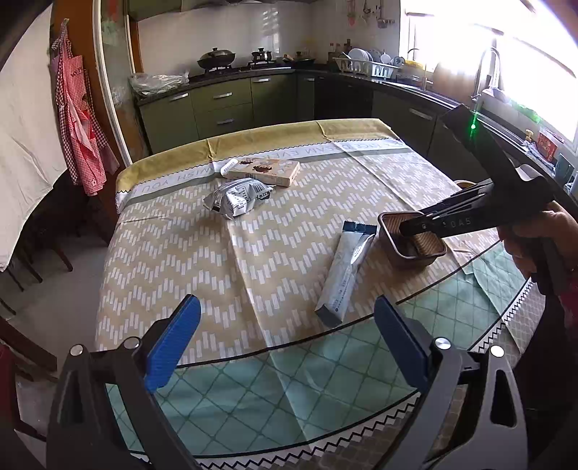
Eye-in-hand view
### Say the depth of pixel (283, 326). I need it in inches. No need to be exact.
7

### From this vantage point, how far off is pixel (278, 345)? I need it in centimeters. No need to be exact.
16

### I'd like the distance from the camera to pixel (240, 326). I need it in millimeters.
177

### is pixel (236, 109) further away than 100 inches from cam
No.

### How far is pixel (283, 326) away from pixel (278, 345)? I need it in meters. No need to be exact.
0.02

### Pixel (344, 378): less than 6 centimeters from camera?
No.

